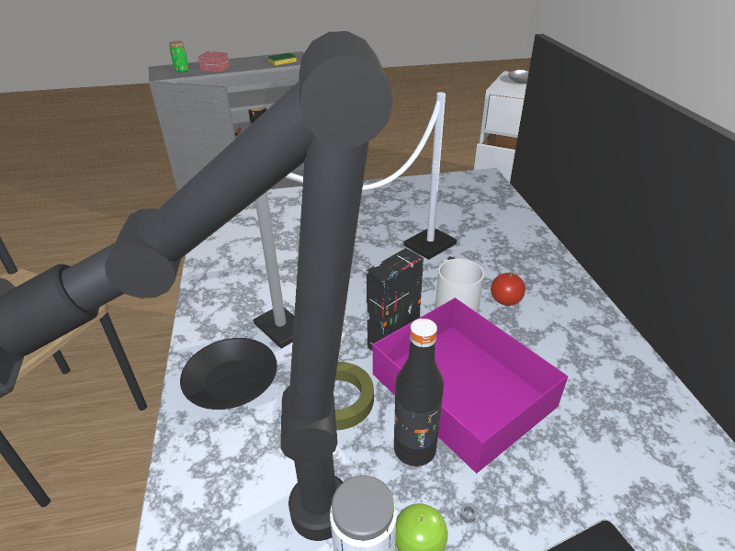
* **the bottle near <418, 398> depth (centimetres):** 62
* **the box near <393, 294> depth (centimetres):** 80
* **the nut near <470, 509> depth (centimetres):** 65
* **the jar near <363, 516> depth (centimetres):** 51
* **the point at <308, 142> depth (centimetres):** 35
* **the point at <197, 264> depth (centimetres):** 109
